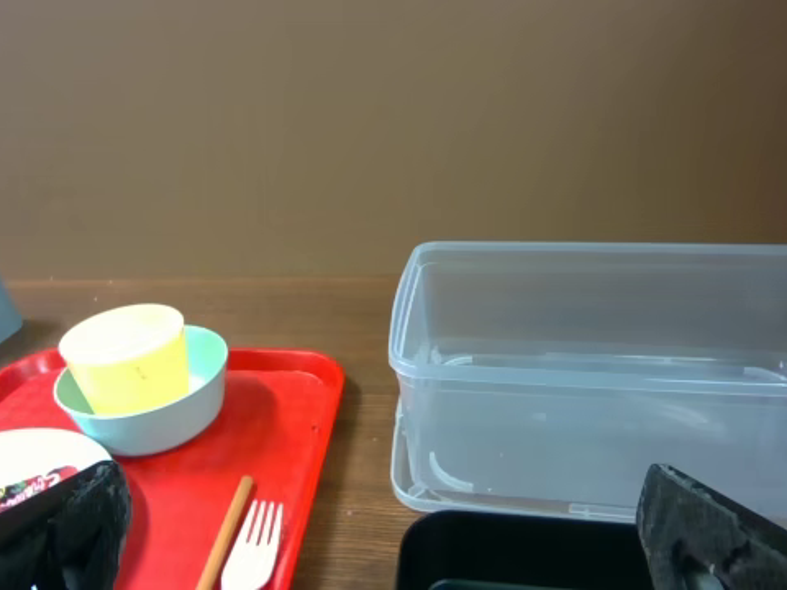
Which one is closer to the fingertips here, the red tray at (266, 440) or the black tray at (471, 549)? The black tray
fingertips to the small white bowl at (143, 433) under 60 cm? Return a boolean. True
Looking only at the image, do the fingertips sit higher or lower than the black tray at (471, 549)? Higher
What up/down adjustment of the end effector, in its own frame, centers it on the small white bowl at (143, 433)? 15.6 cm down
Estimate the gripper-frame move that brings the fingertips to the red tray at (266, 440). 8.5 cm left, then 18.2 cm down, then 22.9 cm forward
